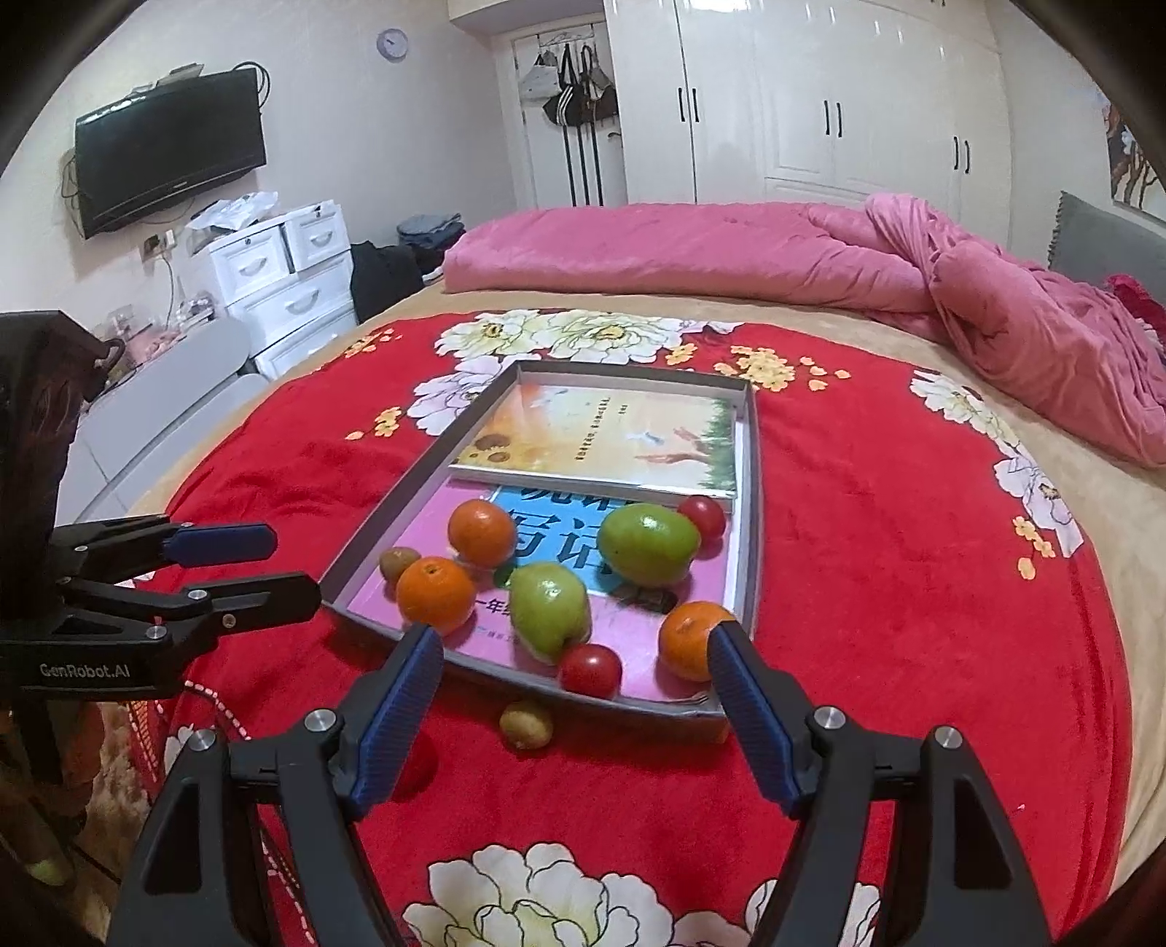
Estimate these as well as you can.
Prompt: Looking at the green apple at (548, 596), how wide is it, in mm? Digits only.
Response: 37

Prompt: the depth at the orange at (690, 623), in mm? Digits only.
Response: 186

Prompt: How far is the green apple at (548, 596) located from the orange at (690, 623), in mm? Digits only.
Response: 64

